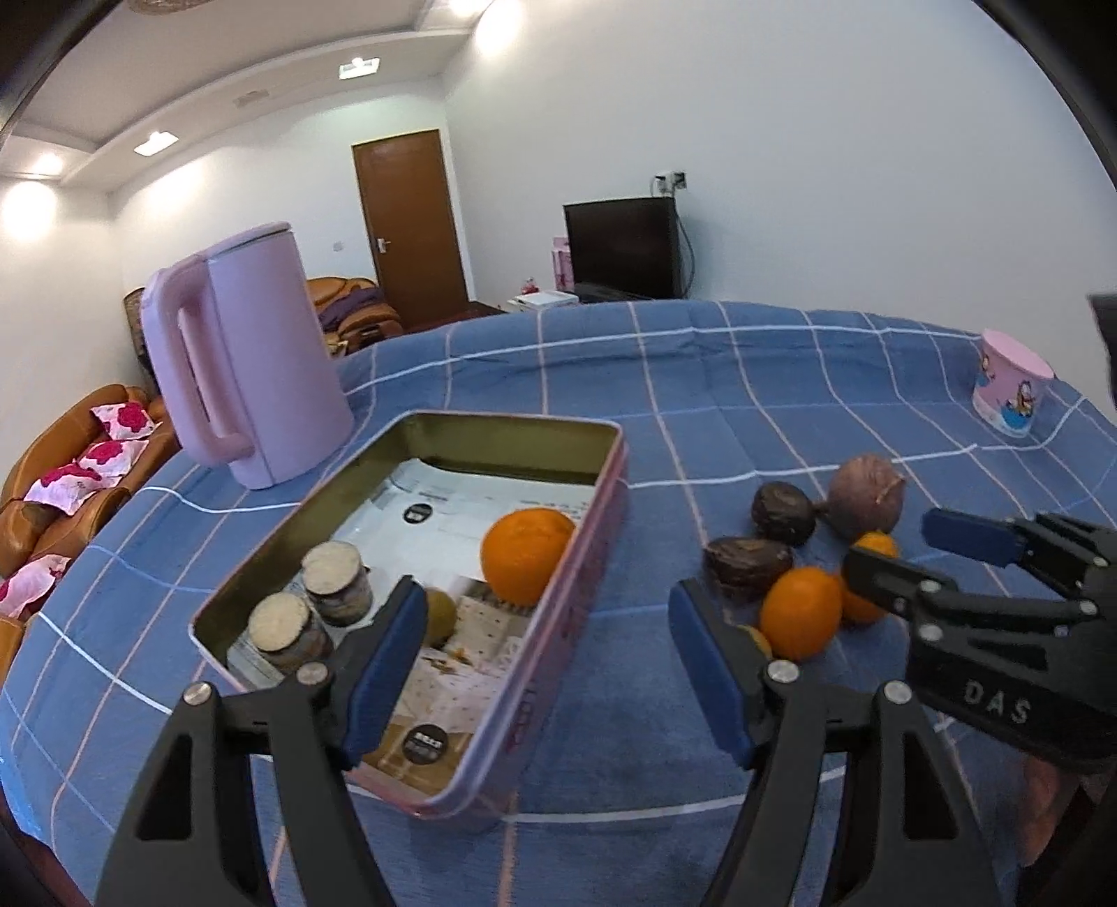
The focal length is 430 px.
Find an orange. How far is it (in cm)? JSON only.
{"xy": [526, 555], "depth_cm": 17.2}
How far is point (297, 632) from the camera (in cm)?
15.0
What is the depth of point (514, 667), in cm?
11.7
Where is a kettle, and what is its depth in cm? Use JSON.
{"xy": [245, 363], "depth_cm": 26.6}
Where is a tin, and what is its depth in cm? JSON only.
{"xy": [601, 489], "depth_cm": 18.6}
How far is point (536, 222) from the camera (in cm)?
247.3
